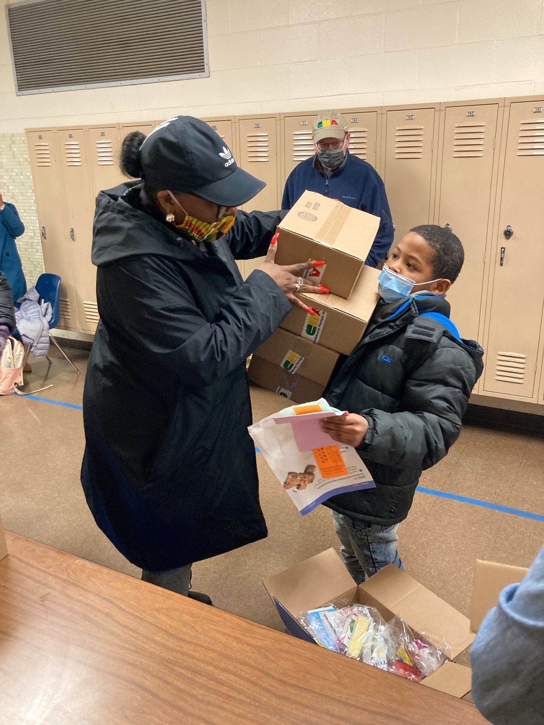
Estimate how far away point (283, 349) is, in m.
1.467
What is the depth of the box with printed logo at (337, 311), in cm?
138.7
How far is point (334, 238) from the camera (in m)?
1.378
